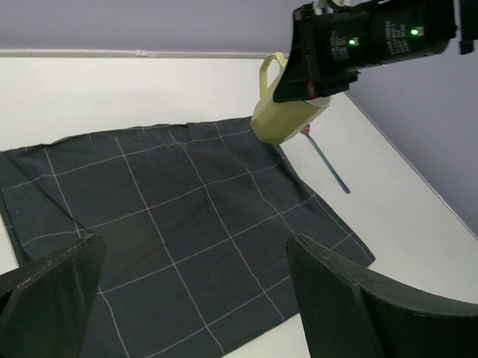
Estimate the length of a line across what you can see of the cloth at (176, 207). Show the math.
Physical size ≈ 34.6 cm
Edge pixels: (146, 128), (230, 351)
Size in pixels = √((230 − 146)² + (351 − 128)²) = 238 px
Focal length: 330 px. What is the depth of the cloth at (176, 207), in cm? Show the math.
Distance from the camera = focal length × physical size / size in pixels = 330 × 34.6 / 238 = 48.0 cm
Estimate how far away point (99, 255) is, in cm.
14.5
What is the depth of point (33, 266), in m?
0.103
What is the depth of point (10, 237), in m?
0.389
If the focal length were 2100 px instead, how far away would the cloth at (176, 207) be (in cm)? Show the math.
Distance from the camera = focal length × physical size / size in pixels = 2100 × 34.6 / 238 = 305.3 cm
